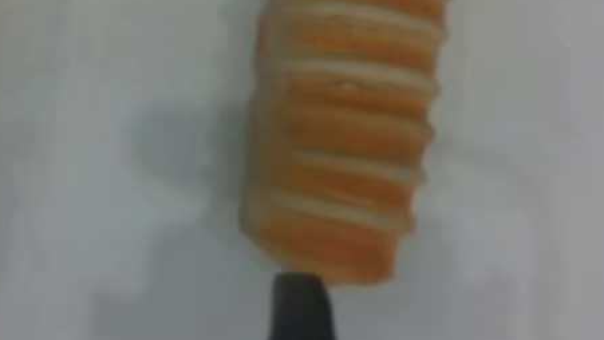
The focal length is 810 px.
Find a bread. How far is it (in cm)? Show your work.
Position in the image: (351, 28)
Edge pixels: (258, 60), (436, 82)
Size in pixels = √((436 - 258)² + (82 - 60)²) = 179 px
True size ≈ 6.1 cm
Depth = focal length · true size / size in pixels = 810 · 6.1 / 179 = 27.6 cm
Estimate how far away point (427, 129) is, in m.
0.281
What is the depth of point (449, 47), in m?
0.319
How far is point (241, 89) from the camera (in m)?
0.308
